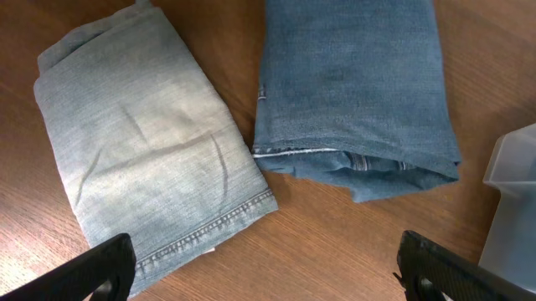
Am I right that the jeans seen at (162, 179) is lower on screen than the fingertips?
no

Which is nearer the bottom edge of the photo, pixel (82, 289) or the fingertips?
pixel (82, 289)

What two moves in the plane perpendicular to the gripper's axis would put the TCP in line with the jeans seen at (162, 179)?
3.8 inches left, 2.3 inches down

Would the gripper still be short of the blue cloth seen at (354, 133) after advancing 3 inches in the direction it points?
yes

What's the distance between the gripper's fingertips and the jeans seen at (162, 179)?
7.0 inches

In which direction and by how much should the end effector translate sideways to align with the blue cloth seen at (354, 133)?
3.0 inches right

